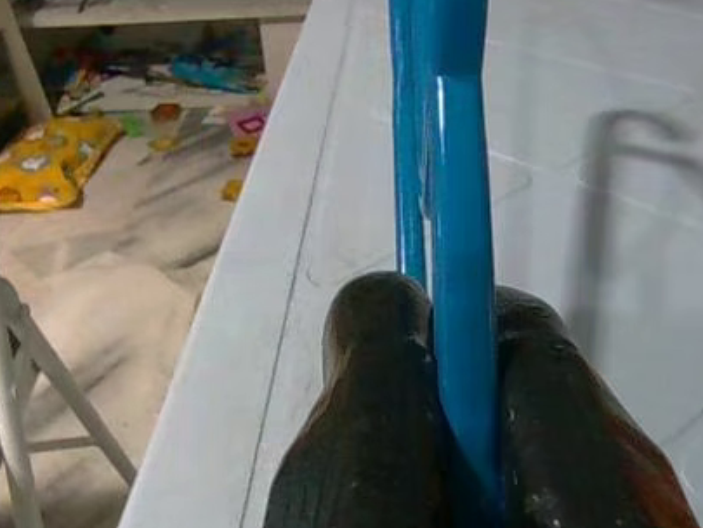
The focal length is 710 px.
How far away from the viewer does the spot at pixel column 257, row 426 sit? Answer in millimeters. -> 183
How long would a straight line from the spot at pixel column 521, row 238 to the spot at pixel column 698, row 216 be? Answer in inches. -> 2.6
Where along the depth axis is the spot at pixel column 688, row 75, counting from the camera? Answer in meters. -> 0.343
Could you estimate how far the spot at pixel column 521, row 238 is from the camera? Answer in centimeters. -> 24.0
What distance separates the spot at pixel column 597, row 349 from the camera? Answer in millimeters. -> 194
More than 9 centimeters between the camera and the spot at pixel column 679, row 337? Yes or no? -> Yes
